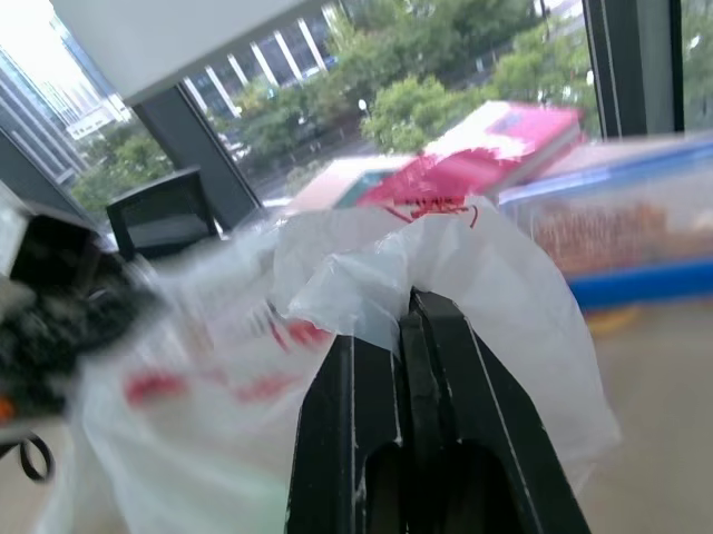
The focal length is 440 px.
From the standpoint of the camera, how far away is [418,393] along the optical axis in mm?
66

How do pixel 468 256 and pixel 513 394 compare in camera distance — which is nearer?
pixel 513 394

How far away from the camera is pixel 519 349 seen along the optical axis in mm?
115

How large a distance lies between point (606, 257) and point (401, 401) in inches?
10.76

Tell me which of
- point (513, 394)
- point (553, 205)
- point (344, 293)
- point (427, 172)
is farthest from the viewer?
point (427, 172)

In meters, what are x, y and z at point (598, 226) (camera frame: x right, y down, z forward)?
(0.173, -0.028, 0.306)

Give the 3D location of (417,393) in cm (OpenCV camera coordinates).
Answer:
(1.0, 1.9, 6.6)

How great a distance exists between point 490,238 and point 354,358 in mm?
71

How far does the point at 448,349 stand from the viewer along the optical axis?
0.228 ft

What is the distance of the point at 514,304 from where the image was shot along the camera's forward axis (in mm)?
118

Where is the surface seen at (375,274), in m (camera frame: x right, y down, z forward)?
(0.005, 0.002, 0.093)

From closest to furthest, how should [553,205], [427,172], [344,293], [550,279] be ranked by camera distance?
[344,293], [550,279], [553,205], [427,172]

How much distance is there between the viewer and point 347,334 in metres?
0.076

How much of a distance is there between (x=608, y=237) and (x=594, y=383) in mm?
213

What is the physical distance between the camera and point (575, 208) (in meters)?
0.330

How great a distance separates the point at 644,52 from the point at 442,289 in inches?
26.88

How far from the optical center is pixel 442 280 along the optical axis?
11.0 cm

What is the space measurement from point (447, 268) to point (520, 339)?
0.092 feet

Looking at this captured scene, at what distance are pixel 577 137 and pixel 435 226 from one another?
42.1cm

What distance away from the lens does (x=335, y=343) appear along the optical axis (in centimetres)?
7.5

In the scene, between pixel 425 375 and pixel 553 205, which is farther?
pixel 553 205

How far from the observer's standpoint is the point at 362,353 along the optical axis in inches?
2.82
